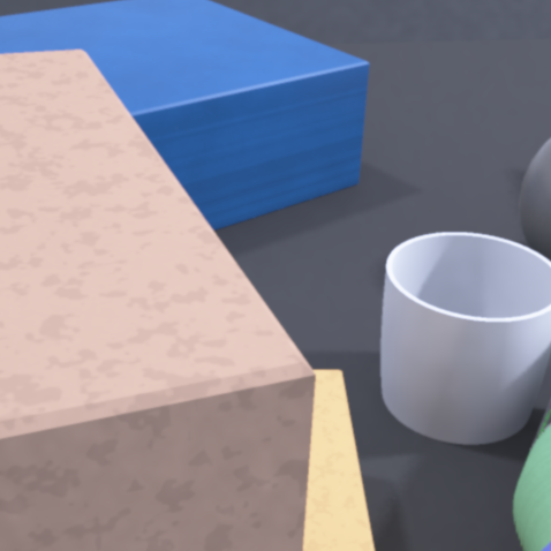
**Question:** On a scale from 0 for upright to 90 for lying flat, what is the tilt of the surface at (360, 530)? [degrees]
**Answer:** 89°

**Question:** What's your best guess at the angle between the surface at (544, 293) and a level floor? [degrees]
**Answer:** 89°

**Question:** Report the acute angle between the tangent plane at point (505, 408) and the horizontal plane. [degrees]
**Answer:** 85°

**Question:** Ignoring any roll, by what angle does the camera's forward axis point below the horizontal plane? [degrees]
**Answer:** 30°

